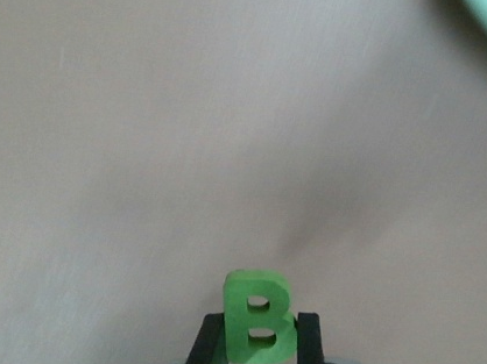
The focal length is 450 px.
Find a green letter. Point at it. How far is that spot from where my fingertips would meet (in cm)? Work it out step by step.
Where the fingertips would meet: pixel (260, 337), depth ≈ 16.4 cm
Green letter: pixel (260, 322), depth ≈ 15.2 cm
Ahead = object depth - fingertip depth = 15.2 - 16.4 = -1.2 cm
Right of the fingertips ≈ 0.1 cm
Down from the fingertips ≈ -0.9 cm
Total distance = √(ahead² + right² + down²) = √((-1.2)² + 0.1² + (-0.9)²) = 1.5 cm
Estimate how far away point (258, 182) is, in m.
0.209
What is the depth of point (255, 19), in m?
0.201
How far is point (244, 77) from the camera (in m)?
0.204
